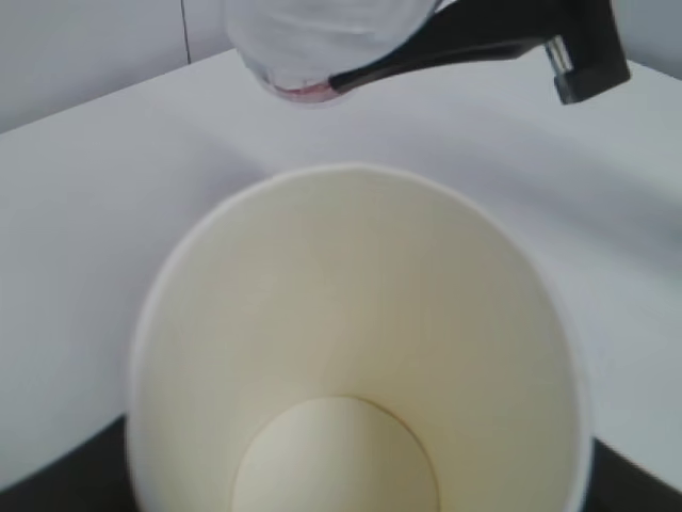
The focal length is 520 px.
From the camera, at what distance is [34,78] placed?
0.413m

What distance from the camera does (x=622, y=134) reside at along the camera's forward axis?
520 mm

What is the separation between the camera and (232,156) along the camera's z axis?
397 millimetres

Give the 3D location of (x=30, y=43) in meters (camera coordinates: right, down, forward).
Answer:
(-0.234, -0.147, 0.398)

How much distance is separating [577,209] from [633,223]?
43 millimetres

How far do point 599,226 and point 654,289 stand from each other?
6.4cm

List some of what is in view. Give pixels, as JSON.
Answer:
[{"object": "cup", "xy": [357, 341]}]

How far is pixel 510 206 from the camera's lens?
41.3 cm

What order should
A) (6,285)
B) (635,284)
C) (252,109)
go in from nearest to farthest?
(6,285)
(635,284)
(252,109)

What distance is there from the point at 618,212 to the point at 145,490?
1.427 ft

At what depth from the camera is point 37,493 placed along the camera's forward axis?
0.207 ft

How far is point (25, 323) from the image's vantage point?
0.879 ft

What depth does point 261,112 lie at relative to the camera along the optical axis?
1.488 feet

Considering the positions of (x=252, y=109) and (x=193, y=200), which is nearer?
(x=193, y=200)

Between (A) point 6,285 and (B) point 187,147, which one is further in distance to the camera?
(B) point 187,147

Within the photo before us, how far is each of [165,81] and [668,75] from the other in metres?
0.609

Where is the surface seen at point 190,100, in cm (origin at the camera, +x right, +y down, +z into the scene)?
(-13.0, -11.8, 45.2)

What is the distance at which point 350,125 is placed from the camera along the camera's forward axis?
47.1 centimetres
